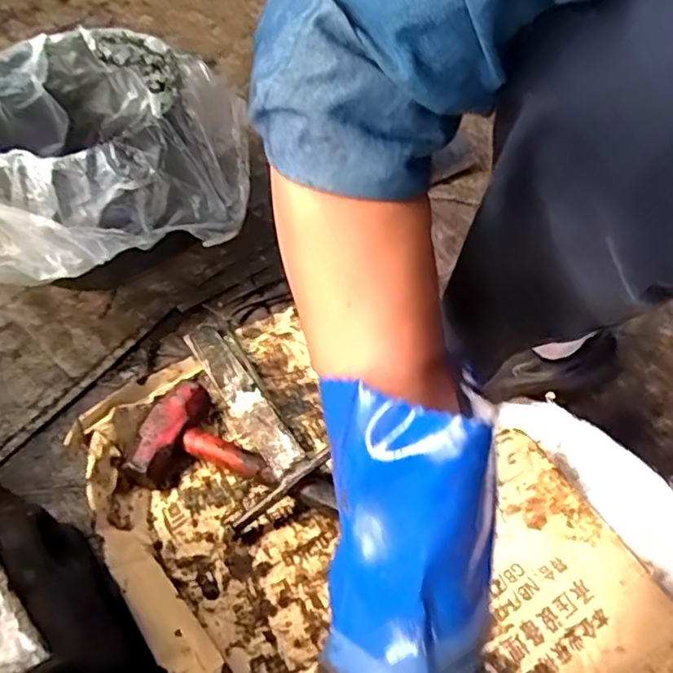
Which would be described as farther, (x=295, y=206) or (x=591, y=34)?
(x=295, y=206)

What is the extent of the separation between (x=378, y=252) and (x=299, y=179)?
50 millimetres

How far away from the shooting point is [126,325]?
2.284 feet

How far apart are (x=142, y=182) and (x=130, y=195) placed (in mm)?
20

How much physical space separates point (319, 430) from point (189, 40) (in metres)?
0.651

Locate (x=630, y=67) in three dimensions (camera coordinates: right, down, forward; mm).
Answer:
(103, -95, 214)

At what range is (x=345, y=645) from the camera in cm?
27.1

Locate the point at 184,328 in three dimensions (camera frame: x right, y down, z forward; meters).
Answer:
(-0.174, -0.009, 0.696)

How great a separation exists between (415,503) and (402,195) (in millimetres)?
140

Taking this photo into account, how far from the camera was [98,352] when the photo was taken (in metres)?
0.679

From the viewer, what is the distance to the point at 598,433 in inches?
22.52

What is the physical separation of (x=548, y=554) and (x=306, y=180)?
0.408 meters

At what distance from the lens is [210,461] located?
0.595 m

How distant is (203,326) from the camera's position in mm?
684

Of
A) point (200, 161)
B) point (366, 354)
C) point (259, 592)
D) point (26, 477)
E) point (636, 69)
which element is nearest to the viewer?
point (636, 69)

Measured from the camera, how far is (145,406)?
0.623 metres

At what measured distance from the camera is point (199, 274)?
0.724 meters

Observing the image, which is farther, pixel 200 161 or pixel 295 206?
pixel 200 161

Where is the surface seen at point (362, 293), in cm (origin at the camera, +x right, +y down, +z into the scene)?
(1.2, -2.0, 27.9)

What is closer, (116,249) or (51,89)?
(116,249)

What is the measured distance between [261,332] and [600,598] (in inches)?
16.07

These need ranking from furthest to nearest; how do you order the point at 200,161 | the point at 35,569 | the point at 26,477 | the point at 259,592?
the point at 200,161 > the point at 26,477 > the point at 259,592 > the point at 35,569

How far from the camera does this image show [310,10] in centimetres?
24.9
